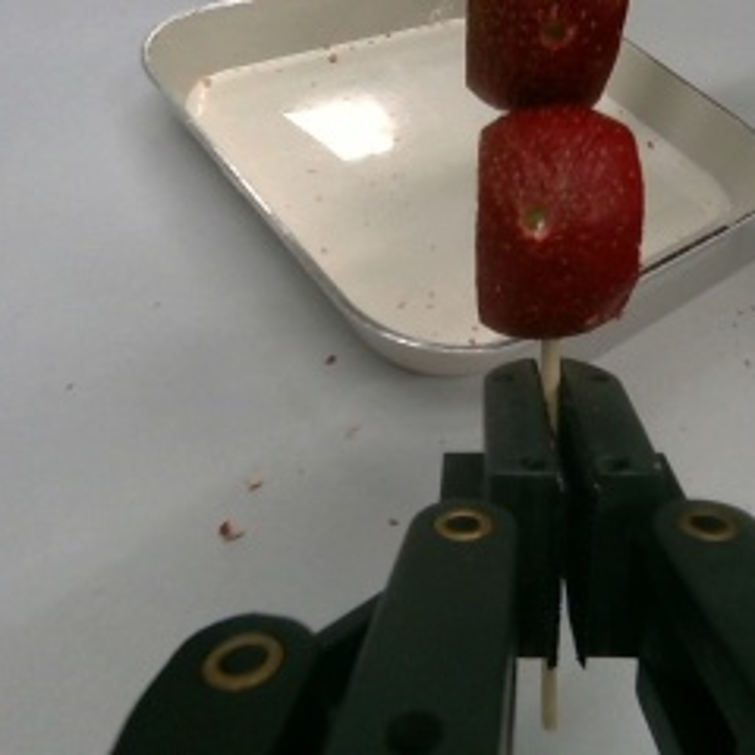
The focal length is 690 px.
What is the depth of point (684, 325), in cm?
18.5
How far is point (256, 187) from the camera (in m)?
0.18
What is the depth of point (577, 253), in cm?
8.0
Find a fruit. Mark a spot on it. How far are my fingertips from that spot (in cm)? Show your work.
Where the fingertips would meet: at (534, 423), depth: about 11.4 cm
Fruit: at (561, 165), depth: about 7.9 cm
Forward = object depth - fingertip depth = 7.9 - 11.4 = -3.5 cm
Right of the fingertips: about 0.0 cm
Down from the fingertips: about -3.2 cm
Distance = sqrt(forward^2 + right^2 + down^2) = sqrt((-3.5)^2 + 0.0^2 + (-3.2)^2) = 4.7 cm
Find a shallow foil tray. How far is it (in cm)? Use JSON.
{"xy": [316, 86], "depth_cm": 21.6}
